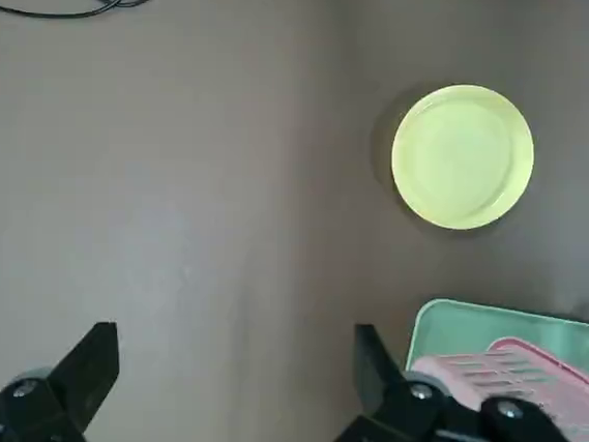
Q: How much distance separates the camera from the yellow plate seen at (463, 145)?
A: 53.0 centimetres
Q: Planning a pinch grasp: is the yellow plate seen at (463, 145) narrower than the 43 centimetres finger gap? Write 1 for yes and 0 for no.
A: 1
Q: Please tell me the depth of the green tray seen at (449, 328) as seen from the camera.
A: 54.6 centimetres
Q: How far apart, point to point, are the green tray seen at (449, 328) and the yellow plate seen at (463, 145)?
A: 24.9 centimetres
